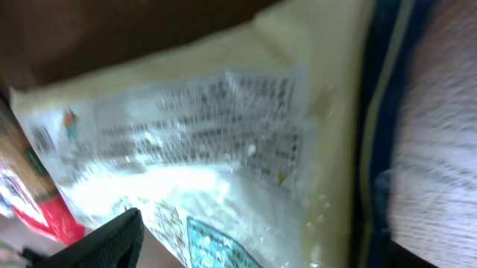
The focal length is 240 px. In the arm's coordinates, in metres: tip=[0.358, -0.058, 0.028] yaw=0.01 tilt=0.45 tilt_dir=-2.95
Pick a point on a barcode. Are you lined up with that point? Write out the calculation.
Barcode: pixel (43, 142)
Where the gripper would land: (263, 176)
Error right in the picture: about -0.193 m
Error up in the picture: about -0.029 m (as if seen from straight overhead; perspective puts the point's pixel above the landing spot)
Picture right, in the arm's axes = (cos(yaw), sin(yaw)) = (cos(0.01), sin(0.01)) = (1.000, 0.010)
Picture up, in the arm's axes = (-sin(yaw), cos(yaw)) = (-0.010, 1.000)
Move = error right * picture right + error up * picture up = -0.193 * (1.000, 0.010) + (-0.029) * (-0.010, 1.000) = (-0.193, -0.031) m
Goal = tip + move = (0.358, -0.058) + (-0.193, -0.031) = (0.165, -0.089) m
Length of the move = sqrt((-0.193)^2 + (-0.031)^2) = 0.195 m
Lined up (within 0.02 m)? 0.195 >= 0.02, so no
